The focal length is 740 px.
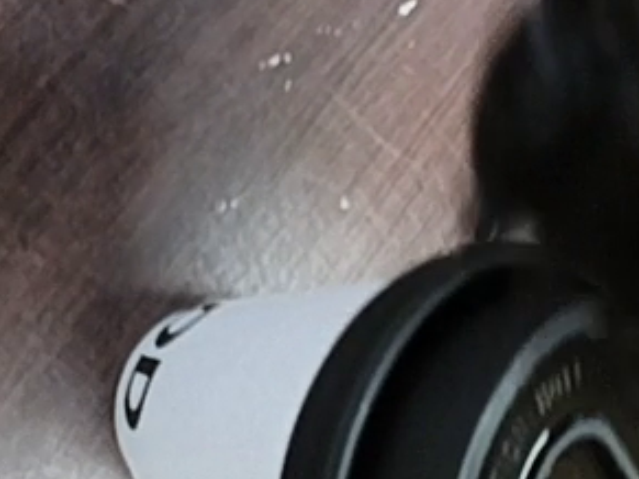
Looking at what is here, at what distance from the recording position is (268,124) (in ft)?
0.721

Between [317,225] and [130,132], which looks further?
[317,225]

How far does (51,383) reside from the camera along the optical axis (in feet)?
0.591

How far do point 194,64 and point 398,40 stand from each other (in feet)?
0.262

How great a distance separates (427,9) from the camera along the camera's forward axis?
0.259m

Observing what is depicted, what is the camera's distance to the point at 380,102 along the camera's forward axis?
0.245 metres

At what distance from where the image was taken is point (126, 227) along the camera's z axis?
0.194 meters

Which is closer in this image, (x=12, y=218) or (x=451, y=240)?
(x=12, y=218)

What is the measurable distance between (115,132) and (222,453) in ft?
0.318

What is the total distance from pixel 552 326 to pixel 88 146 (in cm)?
13.4

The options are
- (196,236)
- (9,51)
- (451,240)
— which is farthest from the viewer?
(451,240)

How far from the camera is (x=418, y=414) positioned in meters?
0.093

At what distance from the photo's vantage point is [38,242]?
0.180 metres

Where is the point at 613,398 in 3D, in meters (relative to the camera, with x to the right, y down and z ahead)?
(0.046, 0.026, 0.110)

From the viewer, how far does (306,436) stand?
9.4 centimetres

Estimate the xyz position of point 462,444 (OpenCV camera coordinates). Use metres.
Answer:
(0.017, 0.026, 0.089)

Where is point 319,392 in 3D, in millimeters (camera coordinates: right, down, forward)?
(0, 20, 97)

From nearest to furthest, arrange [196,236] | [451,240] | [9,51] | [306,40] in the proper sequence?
1. [9,51]
2. [196,236]
3. [306,40]
4. [451,240]

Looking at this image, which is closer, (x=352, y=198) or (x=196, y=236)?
(x=196, y=236)

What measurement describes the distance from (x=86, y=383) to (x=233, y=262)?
55 mm

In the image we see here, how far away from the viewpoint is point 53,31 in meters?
0.182

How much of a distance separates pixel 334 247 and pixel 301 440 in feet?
0.459

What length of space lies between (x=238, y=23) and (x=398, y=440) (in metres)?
0.156
